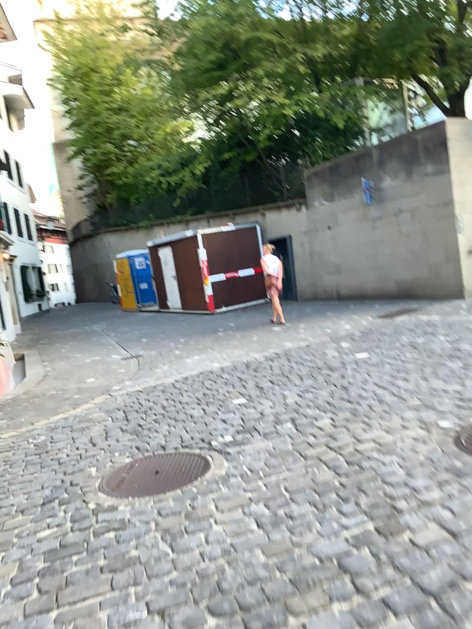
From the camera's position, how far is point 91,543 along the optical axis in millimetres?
2578

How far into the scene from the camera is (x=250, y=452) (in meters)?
3.51

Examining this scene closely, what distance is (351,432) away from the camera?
11.8ft

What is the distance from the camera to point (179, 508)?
2.80 meters

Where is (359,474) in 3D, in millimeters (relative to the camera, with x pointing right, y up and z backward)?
(691, -928, -2895)

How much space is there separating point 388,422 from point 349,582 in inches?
72.5

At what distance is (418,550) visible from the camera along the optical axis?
2109 mm

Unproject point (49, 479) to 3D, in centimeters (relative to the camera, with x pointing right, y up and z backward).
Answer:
(-128, -119, -359)

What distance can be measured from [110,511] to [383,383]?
2.78 metres

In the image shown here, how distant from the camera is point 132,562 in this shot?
234 cm

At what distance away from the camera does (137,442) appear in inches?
161

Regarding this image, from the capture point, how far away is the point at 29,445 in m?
4.48

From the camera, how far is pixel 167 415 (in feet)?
15.6

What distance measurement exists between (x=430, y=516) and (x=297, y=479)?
2.63 feet

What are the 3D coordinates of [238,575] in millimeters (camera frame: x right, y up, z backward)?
(15, -1091, -2119)
